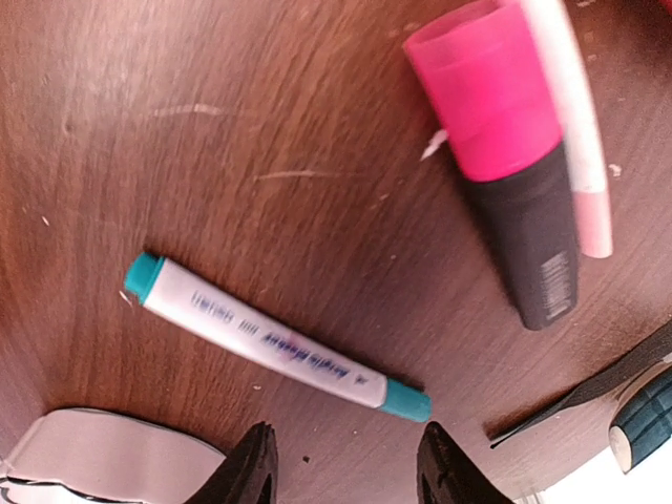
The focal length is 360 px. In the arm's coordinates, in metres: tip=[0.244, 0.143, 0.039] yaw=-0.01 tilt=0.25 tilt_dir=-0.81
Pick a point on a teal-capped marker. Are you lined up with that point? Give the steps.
Teal-capped marker: pixel (276, 345)
Going straight down, the gripper lands at: (335, 384)
Gap right in the picture ≈ -0.015 m
Gap up in the picture ≈ 0.020 m
Picture right, in the arm's axes = (cos(yaw), sin(yaw)) = (cos(-0.01), sin(-0.01)) = (1.000, -0.010)
Picture up, in the arm's axes = (-sin(yaw), cos(yaw)) = (0.010, 1.000)
Move = gap right · picture right + gap up · picture up = -0.015 · (1.000, -0.010) + 0.020 · (0.010, 1.000) = (-0.015, 0.020) m
Goal = tip + move = (0.244, 0.143) + (-0.015, 0.020) = (0.229, 0.163) m
Length of the move = √((-0.015)² + 0.020²) = 0.025 m
Lined up (within 0.02 m)? 0.025 ≥ 0.02, so no
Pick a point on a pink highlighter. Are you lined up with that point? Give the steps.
Pink highlighter: pixel (504, 158)
Going straight down, the gripper lands at: (335, 384)
Gap right in the picture ≈ 0.036 m
Gap up in the picture ≈ 0.075 m
Picture right, in the arm's axes = (cos(yaw), sin(yaw)) = (cos(-0.01), sin(-0.01)) = (1.000, -0.010)
Picture up, in the arm's axes = (-sin(yaw), cos(yaw)) = (0.010, 1.000)
Move = gap right · picture right + gap up · picture up = 0.036 · (1.000, -0.010) + 0.075 · (0.010, 1.000) = (0.037, 0.075) m
Goal = tip + move = (0.244, 0.143) + (0.037, 0.075) = (0.281, 0.218) m
Length of the move = √(0.037² + 0.075²) = 0.084 m
Lined up (within 0.02 m)? 0.084 ≥ 0.02, so no
